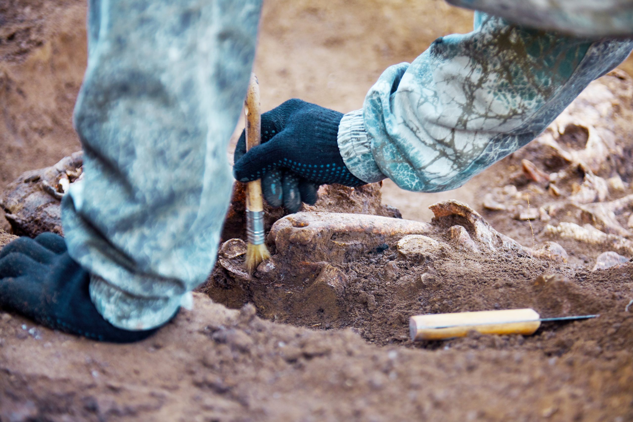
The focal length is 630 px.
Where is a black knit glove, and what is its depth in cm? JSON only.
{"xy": [295, 154], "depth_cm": 63.8}
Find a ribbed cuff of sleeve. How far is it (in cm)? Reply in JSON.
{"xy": [357, 148], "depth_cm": 62.0}
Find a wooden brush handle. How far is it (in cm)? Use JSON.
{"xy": [252, 141], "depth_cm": 68.4}
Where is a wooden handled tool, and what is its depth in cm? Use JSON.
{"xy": [255, 185], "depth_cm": 69.1}
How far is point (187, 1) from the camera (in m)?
0.43
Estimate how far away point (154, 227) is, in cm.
46.6
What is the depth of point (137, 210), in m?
0.46
